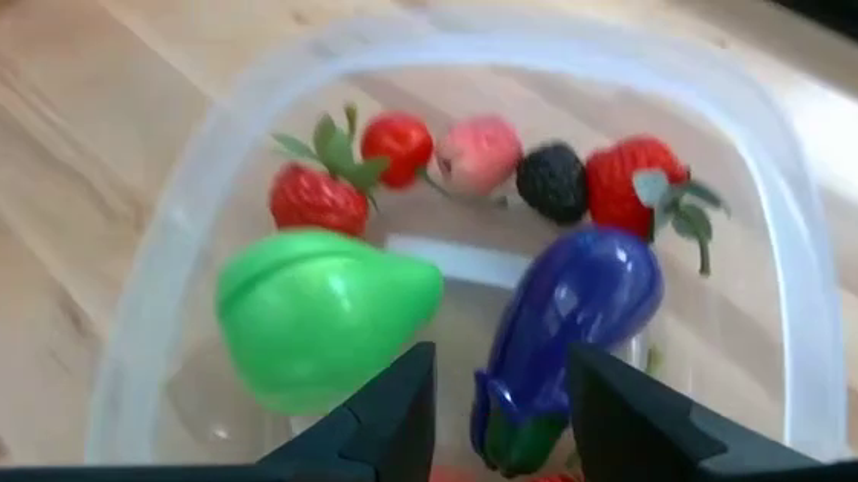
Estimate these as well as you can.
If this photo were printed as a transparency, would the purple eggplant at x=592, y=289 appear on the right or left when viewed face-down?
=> Left.
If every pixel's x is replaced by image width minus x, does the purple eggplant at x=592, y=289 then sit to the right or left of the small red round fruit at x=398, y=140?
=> Left.
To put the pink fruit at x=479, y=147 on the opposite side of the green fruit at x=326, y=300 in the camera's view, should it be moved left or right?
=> Left.
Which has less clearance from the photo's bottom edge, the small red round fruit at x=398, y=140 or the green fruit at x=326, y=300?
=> The green fruit.
